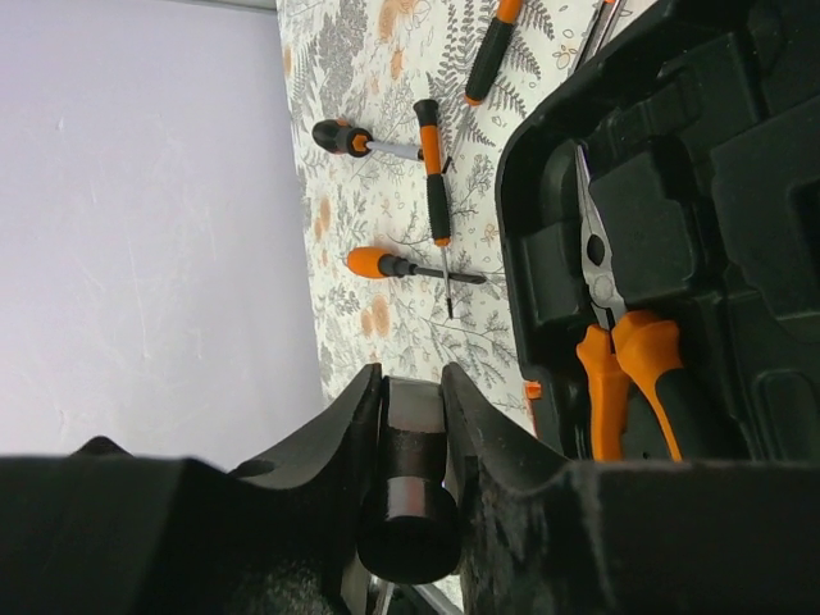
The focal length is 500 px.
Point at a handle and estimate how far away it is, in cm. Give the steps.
Position in the image: (607, 378)
Edge pixels: (589, 395), (627, 389)
Apparent span = sqrt((627 - 589)^2 + (395 - 389)^2) = 38 px
True span ≈ 1.4 cm
Distance = focal length * true span / apparent span = 500 * 1.4 / 38 = 18.4 cm
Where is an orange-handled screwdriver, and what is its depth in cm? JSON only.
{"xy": [368, 262], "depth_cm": 41.0}
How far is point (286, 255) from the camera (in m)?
0.73
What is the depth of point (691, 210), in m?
0.15
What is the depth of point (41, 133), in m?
0.61
